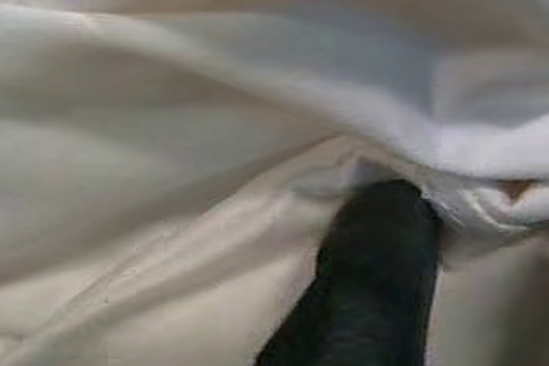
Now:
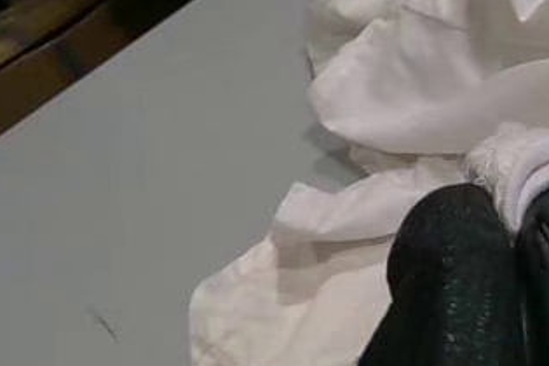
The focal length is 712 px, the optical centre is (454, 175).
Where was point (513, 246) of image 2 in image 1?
on the gripper
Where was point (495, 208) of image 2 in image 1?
on the gripper
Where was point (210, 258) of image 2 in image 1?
out of view
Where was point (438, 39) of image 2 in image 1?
out of view
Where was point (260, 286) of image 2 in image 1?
out of view
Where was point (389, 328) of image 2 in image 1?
on the gripper
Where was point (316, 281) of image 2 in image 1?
out of view
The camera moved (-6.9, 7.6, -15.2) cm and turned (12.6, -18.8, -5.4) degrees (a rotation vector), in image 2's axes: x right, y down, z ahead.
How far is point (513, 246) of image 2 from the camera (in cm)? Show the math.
Match in image 1: it moves with the camera, so can't triangulate
Depth by eye ≈ 8.3 cm
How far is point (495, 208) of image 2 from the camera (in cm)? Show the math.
Match in image 1: it moves with the camera, so can't triangulate
Depth by eye ≈ 8.9 cm
